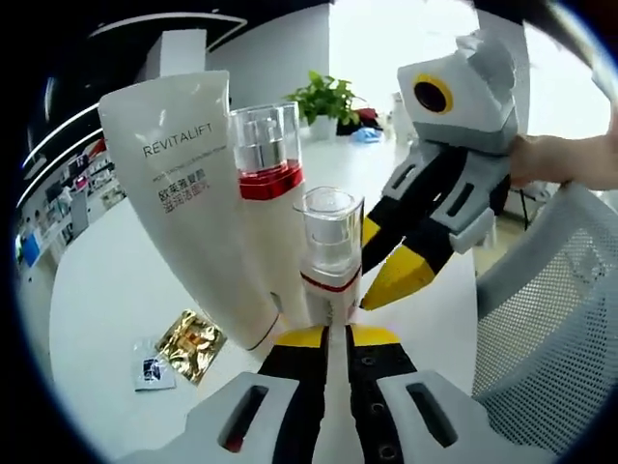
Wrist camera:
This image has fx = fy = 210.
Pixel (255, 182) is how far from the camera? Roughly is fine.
Around 9 cm
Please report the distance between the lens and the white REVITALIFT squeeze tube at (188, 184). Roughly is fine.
Around 6 cm
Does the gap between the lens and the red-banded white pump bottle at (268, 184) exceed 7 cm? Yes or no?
Yes
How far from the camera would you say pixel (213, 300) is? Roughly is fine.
Around 8 cm
